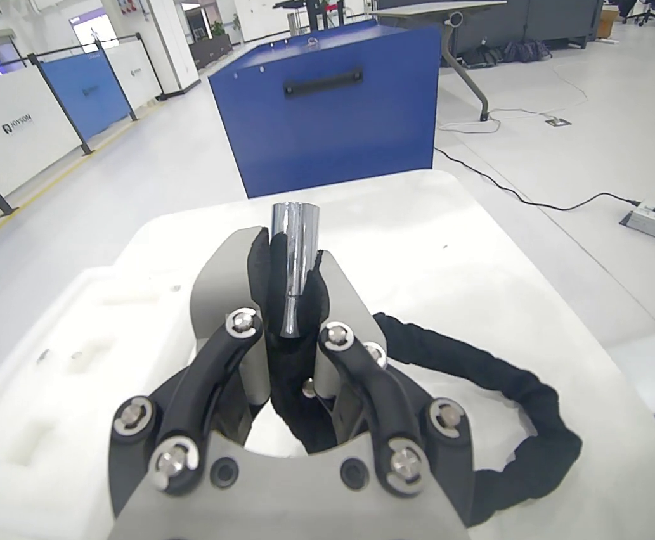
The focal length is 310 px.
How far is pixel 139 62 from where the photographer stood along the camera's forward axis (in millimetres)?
4643

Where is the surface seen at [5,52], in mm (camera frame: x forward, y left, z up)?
(3572, 4810, 3280)

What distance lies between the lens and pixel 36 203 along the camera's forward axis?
8.113ft

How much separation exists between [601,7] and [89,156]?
6.60m

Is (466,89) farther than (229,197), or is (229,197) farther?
(466,89)

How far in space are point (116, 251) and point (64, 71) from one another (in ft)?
11.22

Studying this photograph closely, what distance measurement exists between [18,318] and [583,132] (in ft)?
11.28

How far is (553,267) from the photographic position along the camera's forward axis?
3.892 feet

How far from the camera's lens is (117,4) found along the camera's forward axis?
13.687 ft

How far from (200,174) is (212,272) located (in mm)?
2546

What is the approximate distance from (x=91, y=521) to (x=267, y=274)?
22.6 cm

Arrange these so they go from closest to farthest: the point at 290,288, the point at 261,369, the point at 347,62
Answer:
the point at 261,369 < the point at 290,288 < the point at 347,62

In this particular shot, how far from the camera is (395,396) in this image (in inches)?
2.96

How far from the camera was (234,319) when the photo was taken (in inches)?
3.41

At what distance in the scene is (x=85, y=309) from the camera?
353 millimetres

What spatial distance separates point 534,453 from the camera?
0.699 ft

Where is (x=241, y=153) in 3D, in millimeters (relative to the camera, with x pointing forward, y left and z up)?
(601, 175, 239)

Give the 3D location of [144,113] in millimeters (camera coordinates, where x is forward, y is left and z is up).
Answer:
(4773, 3144, 2708)

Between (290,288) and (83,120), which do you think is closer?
(290,288)

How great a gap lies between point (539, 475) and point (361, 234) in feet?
1.05

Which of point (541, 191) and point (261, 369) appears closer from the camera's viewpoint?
point (261, 369)

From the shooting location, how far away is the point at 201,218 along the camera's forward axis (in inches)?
21.91

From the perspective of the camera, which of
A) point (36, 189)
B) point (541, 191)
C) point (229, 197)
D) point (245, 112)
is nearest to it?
point (245, 112)
